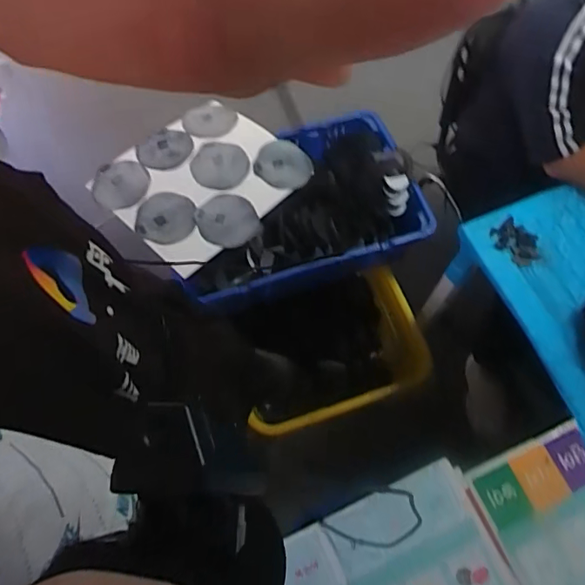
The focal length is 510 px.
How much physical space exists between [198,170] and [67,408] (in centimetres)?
111.4

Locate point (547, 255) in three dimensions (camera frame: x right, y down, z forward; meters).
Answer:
(0.511, -0.074, 1.019)

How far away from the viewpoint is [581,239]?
104.4cm

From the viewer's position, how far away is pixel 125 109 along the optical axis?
1412 millimetres

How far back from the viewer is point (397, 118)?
157.8 cm

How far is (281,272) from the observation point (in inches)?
48.54

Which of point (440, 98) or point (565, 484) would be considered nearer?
point (565, 484)

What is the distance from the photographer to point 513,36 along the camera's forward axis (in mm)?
1185

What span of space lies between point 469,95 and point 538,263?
0.58 metres

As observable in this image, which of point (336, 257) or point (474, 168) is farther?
point (474, 168)

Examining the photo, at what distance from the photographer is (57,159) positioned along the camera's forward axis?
135.0 centimetres

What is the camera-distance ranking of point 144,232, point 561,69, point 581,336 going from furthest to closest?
point 144,232, point 561,69, point 581,336

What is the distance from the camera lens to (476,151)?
1.38m

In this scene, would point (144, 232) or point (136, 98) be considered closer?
point (144, 232)

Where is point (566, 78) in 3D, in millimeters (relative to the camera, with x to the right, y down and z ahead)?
(568, -443, 1054)

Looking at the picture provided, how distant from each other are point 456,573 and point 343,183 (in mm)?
958

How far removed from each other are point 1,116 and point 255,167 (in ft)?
2.27

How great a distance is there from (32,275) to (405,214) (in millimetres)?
1080

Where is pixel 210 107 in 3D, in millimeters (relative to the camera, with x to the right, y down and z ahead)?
(-234, -527, 1447)

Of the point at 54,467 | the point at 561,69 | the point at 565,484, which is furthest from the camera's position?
the point at 561,69

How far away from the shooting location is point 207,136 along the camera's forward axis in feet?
4.58

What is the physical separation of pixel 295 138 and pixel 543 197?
2.102 ft

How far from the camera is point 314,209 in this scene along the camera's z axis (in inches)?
55.06
